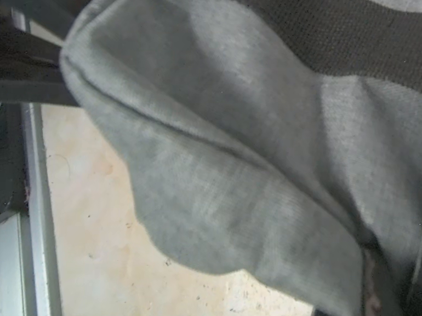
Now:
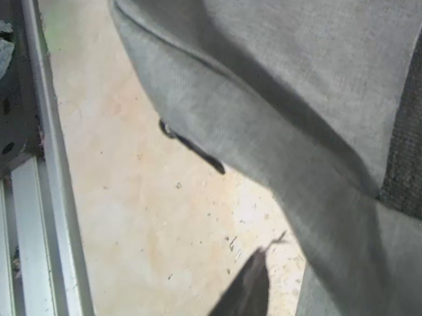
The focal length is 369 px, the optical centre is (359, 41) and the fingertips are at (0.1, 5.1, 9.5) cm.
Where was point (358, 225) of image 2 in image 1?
out of view
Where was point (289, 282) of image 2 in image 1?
out of view
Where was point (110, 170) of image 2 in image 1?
[98, 237]
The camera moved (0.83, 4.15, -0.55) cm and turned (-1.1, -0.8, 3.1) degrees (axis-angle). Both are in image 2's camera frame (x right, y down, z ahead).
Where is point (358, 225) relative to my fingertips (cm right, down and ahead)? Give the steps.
Same point in image 1: out of view, so can't triangulate
Estimated depth ≈ 12.3 cm
Right of the camera ≈ -0.1 cm
Down from the camera ≈ 5.7 cm
Offset = (right, down, depth) - fingertips = (-0.1, 5.7, 12.3) - (0.1, 5.1, 9.5) = (-0.2, 0.6, 2.8) cm
Would the fingertips close on that exact spot? no
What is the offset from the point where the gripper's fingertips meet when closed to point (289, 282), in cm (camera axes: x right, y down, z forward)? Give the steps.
Same point in image 1: out of view, so can't triangulate
Estimated depth ≈ 19.5 cm
Right of the camera ≈ -3.7 cm
Down from the camera ≈ 11.9 cm
Offset = (right, down, depth) - fingertips = (-3.7, 11.9, 19.5) - (0.1, 5.1, 9.5) = (-3.8, 6.8, 10.0) cm
Would the fingertips close on that exact spot? no
